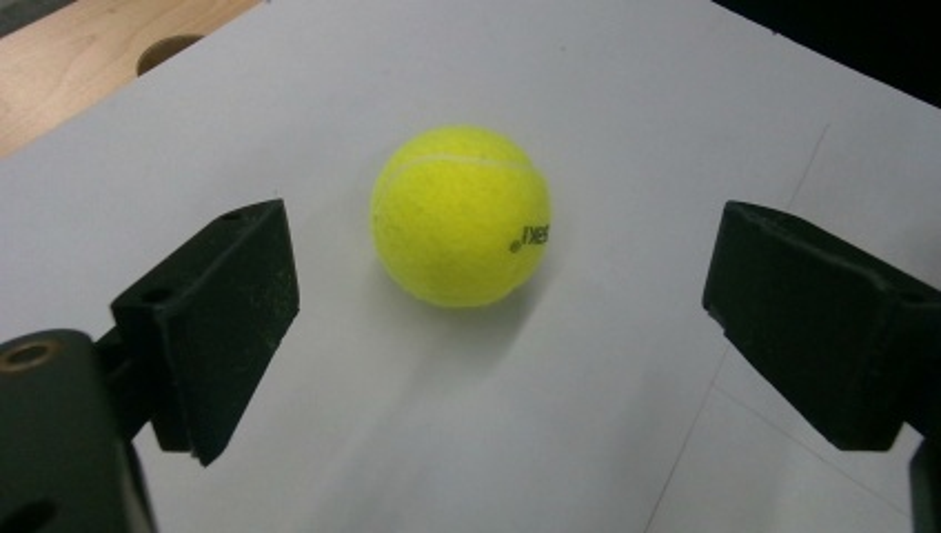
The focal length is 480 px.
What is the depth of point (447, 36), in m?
0.28
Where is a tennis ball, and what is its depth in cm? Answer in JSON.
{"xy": [458, 192], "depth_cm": 14.9}
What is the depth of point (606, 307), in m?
0.21
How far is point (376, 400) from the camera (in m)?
0.18
